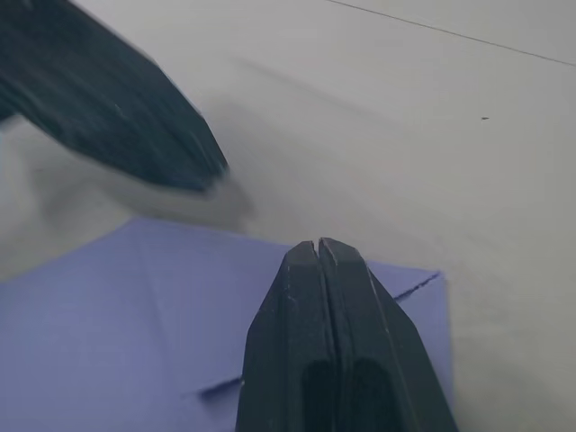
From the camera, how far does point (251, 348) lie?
0.065 m

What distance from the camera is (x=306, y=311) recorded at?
64 mm

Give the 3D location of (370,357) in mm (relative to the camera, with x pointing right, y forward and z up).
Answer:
(14, 58, -24)

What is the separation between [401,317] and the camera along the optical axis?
7.0cm

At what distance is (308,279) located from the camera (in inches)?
2.79

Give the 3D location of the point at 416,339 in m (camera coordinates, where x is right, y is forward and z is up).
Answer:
(0.024, 0.066, -0.024)

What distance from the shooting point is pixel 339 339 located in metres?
0.060

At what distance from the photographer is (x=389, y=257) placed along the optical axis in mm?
114

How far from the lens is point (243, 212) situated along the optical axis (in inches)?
5.04

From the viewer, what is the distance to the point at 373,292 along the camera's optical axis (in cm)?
7.1

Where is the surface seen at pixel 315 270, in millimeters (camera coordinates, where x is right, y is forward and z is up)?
(6, 74, -12)

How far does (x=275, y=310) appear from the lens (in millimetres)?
68

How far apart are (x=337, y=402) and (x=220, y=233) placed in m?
0.075
